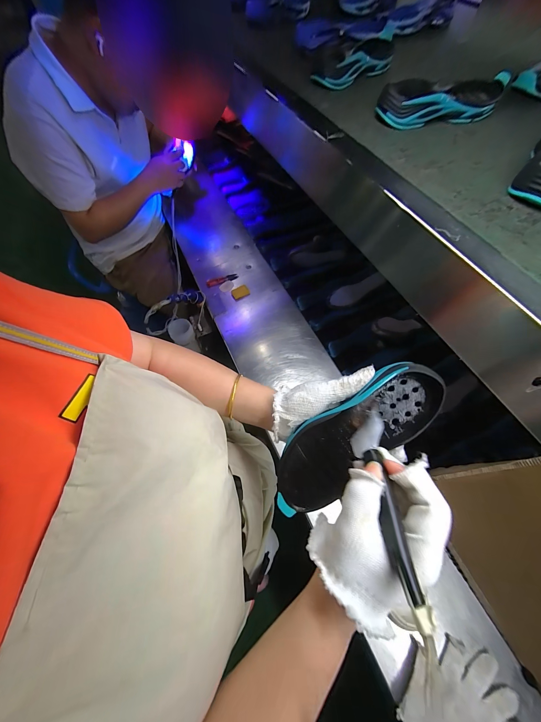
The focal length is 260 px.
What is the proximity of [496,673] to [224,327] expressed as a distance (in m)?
0.861

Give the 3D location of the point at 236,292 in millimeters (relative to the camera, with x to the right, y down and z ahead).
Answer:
(-105, -212, 804)

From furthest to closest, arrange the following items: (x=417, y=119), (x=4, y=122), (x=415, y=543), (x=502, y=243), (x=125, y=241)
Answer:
(x=125, y=241), (x=4, y=122), (x=417, y=119), (x=502, y=243), (x=415, y=543)

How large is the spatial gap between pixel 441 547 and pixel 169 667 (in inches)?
7.39

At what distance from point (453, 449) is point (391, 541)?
587 mm

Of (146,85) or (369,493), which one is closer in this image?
(369,493)

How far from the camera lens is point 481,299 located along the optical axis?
1.755ft

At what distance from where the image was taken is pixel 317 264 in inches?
35.82

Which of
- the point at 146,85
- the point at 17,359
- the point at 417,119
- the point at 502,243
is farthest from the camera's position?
the point at 146,85

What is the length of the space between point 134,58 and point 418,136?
1.357 meters

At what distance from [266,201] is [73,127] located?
2.026 ft

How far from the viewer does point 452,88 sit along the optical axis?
43.4 cm

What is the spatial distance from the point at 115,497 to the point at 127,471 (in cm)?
1.5

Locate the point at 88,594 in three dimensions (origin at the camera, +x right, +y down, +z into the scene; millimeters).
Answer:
(-96, 123, 136)

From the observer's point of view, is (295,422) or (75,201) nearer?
(295,422)

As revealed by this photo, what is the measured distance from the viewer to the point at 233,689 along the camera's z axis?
193mm

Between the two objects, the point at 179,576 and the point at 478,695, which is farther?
the point at 478,695

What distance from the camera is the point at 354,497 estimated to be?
19.1 cm

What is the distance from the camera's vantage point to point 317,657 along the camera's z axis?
0.588 ft

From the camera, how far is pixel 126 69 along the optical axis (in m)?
1.084

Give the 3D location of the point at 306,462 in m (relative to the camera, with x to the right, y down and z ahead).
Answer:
(0.042, 0.116, 0.296)

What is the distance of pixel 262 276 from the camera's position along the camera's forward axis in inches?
33.44

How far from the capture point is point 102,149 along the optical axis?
755mm
